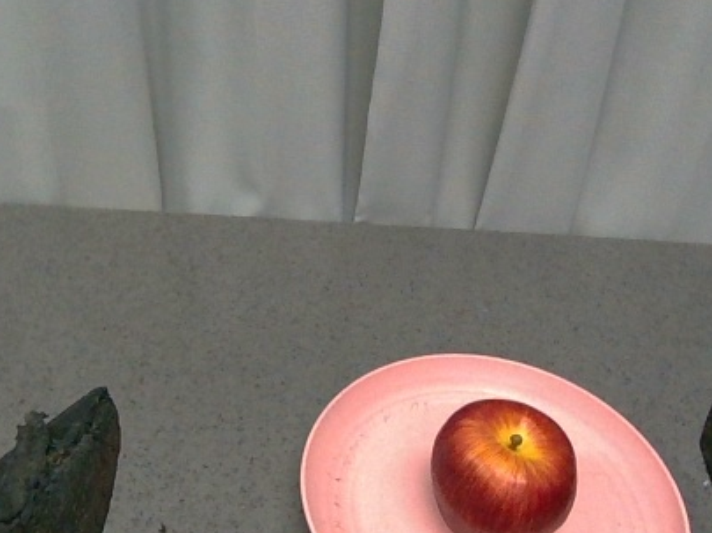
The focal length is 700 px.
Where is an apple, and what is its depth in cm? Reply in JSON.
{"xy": [503, 474], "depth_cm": 36.5}
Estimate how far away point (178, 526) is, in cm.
40.8
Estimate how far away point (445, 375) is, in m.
0.50
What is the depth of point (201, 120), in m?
0.68
